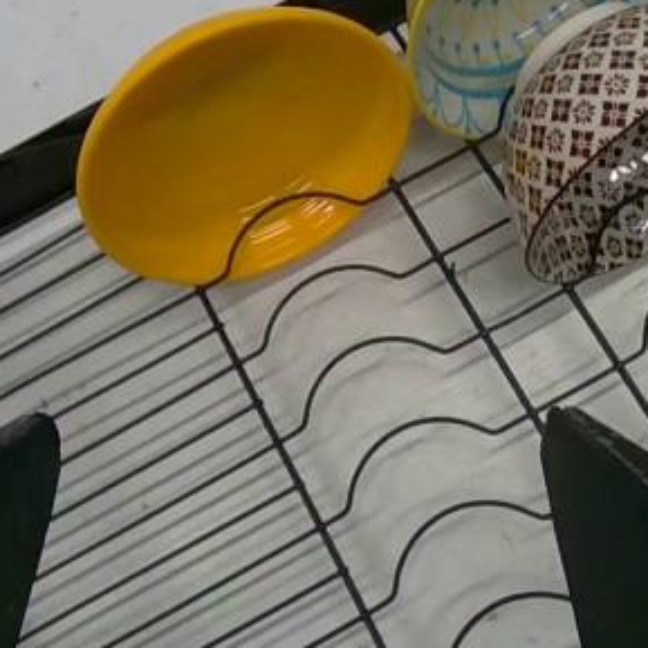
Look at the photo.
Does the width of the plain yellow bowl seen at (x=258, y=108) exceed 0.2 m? no
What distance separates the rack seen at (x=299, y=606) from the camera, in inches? It's 13.3 in away.
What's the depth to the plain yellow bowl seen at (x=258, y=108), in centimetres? Around 33.3 cm.
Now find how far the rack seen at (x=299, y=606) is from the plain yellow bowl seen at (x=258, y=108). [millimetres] That's roughly 192 mm.
